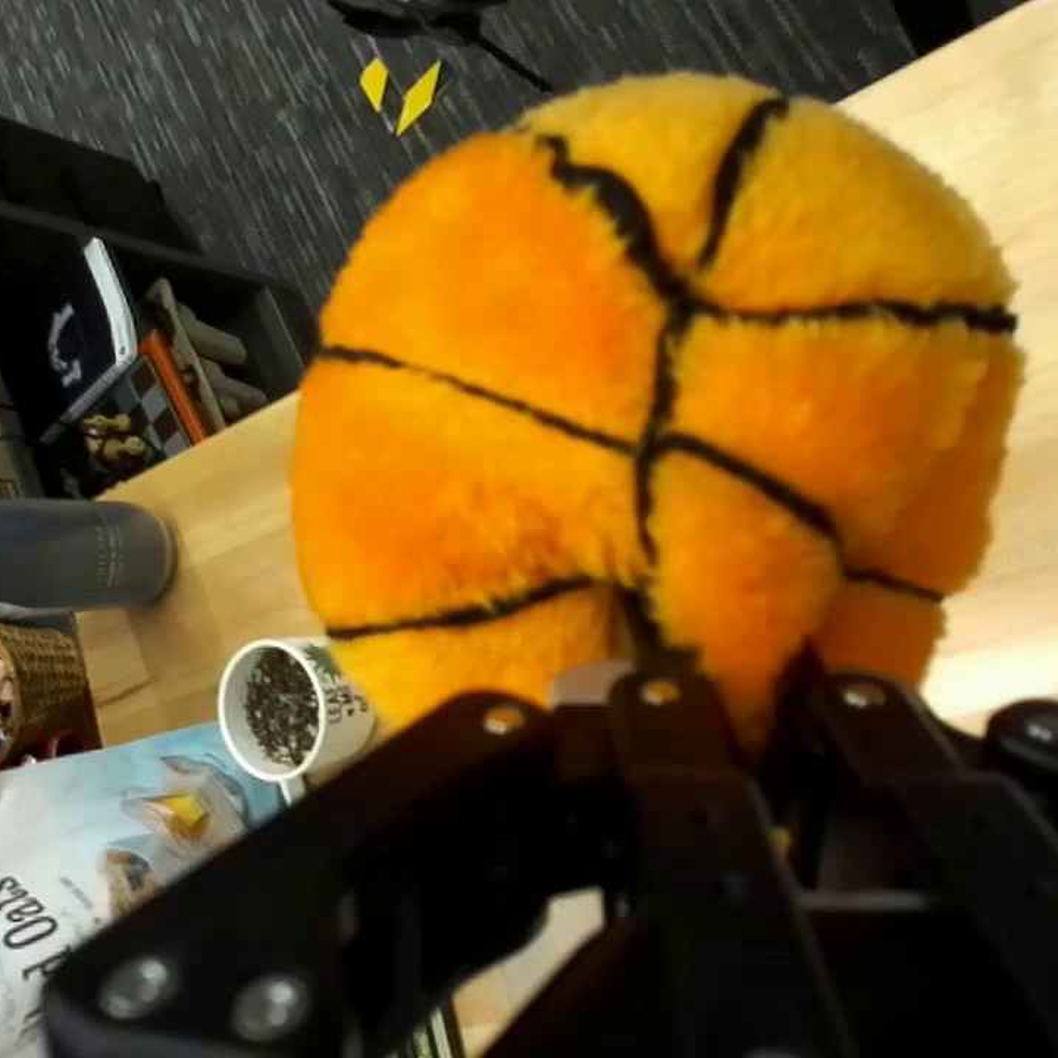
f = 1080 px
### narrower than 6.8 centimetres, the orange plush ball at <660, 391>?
No

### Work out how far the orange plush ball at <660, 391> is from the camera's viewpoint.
Around 13.5 centimetres

